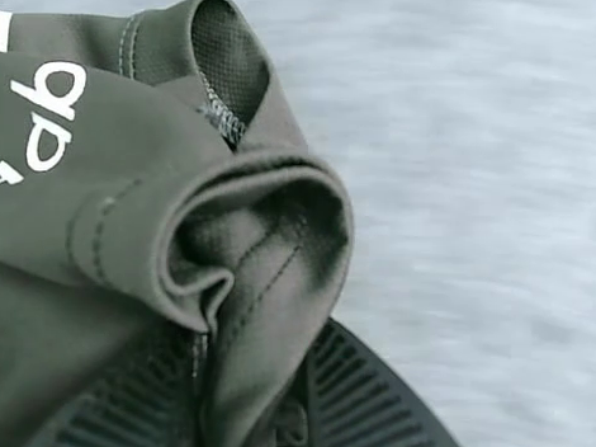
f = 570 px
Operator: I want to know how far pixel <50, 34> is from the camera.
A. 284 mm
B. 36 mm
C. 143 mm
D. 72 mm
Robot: C.
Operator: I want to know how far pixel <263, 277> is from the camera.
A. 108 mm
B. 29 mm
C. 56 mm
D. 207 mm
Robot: A.
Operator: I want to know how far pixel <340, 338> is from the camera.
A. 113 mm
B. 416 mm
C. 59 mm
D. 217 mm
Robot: A.
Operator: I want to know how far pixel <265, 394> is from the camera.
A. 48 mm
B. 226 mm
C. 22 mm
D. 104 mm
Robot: D.
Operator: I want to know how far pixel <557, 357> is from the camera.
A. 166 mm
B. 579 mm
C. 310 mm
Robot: A.
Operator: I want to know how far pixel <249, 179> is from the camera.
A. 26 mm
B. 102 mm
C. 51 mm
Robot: B.
